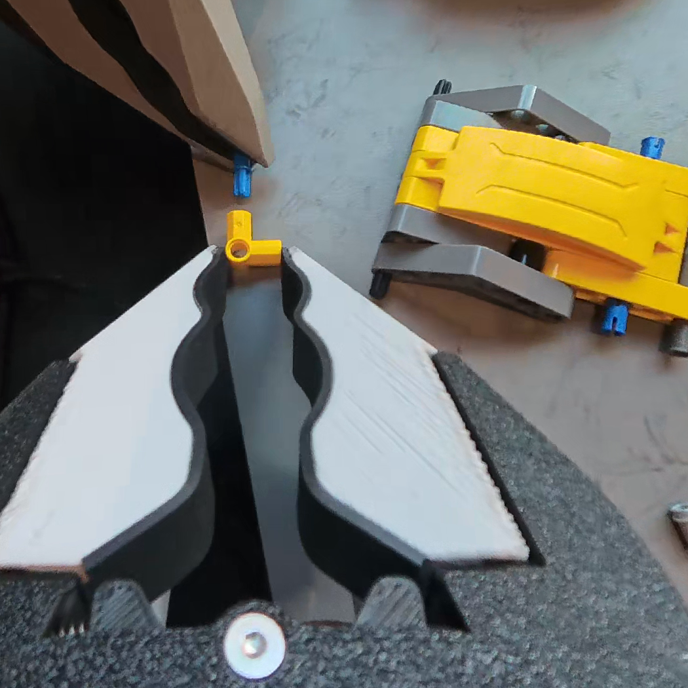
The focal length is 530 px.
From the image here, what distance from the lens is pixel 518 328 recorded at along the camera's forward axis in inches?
5.88

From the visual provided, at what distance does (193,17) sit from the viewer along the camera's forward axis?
0.115m

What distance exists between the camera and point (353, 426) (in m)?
0.084

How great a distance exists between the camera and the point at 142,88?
134 millimetres

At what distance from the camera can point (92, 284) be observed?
0.270 m

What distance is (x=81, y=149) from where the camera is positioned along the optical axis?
0.282 m

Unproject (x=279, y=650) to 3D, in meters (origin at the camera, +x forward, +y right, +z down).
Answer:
(0.054, -0.007, 0.030)

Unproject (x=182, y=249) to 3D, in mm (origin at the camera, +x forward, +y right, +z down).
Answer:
(296, -96, -57)

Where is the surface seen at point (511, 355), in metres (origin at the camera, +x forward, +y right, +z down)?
(0.148, 0.042, 0.002)

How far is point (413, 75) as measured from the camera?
0.542 feet

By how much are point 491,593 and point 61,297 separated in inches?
10.42

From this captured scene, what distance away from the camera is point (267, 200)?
0.157 meters

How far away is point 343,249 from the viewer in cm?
15.4

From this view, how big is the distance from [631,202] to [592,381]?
45 millimetres
